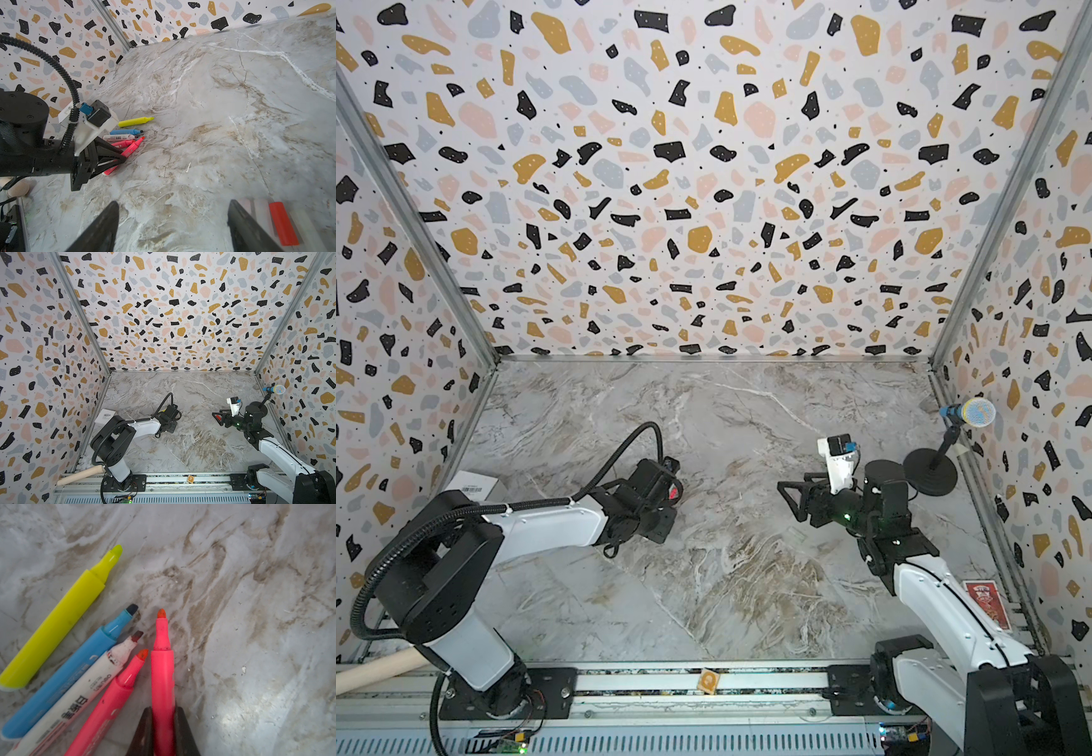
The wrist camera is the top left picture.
> Between the red cap at (282, 223) and the table at (241, 105), what's closest to the camera? Return JSON.
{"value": "red cap"}
> What does the red cap at (282, 223) measure across, in centimetres? Return JSON.
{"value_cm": 1.7}
> Could you work out the distance between the red cap at (282, 223) and the table at (241, 105), in centimetres? Return JSON.
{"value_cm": 18.3}
